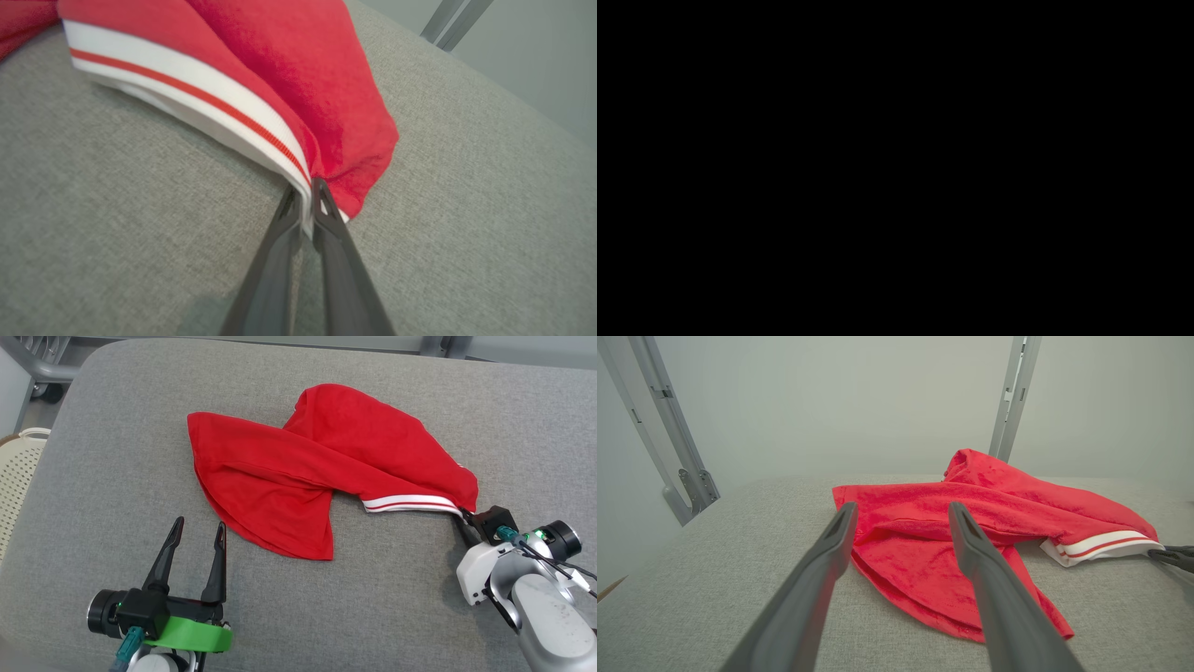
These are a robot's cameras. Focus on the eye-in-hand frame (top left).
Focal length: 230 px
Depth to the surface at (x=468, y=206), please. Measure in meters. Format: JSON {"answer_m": 0.128}
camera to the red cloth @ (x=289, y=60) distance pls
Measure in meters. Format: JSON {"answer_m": 0.097}
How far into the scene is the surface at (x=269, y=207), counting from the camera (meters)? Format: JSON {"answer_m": 0.103}
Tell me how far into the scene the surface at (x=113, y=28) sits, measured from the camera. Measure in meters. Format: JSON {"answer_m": 0.089}
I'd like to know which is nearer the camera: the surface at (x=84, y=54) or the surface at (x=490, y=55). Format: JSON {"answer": "surface at (x=84, y=54)"}
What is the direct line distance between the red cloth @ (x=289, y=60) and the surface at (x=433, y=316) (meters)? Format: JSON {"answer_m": 0.126}
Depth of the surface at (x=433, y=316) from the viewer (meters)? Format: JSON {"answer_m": 0.097}
